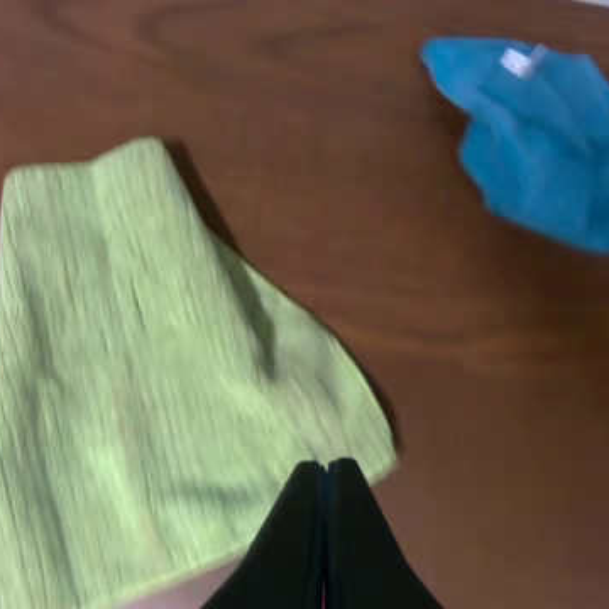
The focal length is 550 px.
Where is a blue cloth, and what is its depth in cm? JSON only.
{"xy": [559, 171], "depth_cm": 40.3}
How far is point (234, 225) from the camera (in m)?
0.42
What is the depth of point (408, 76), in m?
0.47
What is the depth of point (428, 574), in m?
0.36
